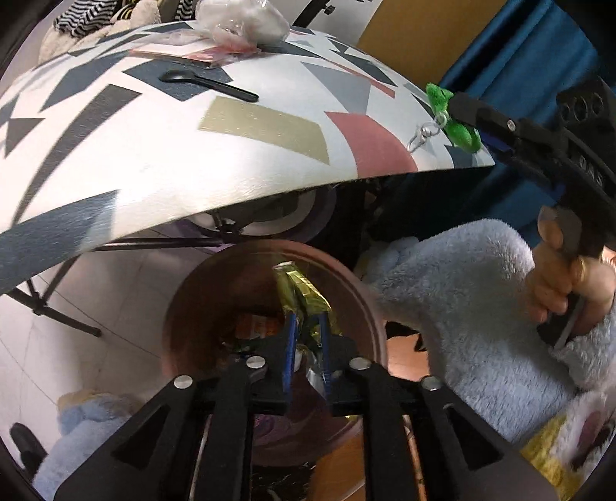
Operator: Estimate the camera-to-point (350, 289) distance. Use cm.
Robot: 29.9
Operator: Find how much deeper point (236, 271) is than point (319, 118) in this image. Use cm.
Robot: 12.6
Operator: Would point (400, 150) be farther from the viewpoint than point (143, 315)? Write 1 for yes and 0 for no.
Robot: 0
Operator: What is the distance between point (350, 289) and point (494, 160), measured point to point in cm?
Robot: 42.7
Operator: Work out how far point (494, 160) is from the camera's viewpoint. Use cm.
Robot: 35.4
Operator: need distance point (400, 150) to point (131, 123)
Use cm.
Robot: 22.1
